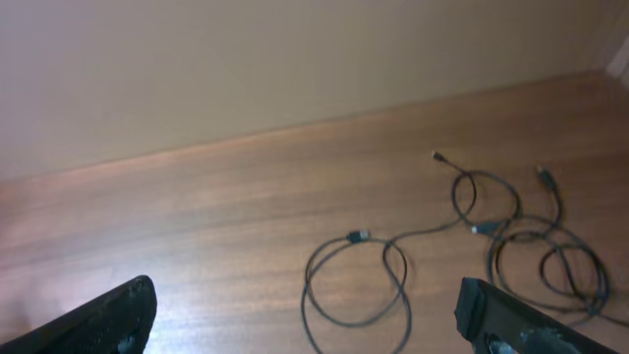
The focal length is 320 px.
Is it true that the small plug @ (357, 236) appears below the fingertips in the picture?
No.

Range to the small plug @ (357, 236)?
It's 50.2cm away.

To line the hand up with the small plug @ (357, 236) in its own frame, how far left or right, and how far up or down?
Go 6.9cm right and 22.4cm down.

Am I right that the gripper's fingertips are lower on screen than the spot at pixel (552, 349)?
No.

